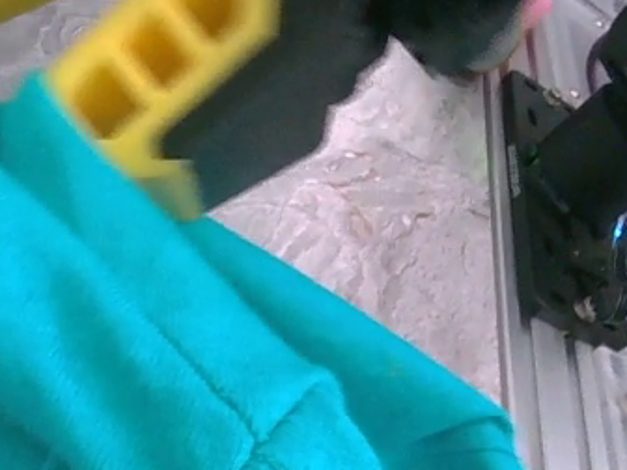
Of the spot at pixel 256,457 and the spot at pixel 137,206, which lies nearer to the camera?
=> The spot at pixel 256,457.
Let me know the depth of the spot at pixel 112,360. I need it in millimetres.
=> Approximately 75 mm.
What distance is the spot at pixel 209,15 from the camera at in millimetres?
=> Approximately 119 mm.
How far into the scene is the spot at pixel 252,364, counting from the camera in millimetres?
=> Approximately 73 mm.
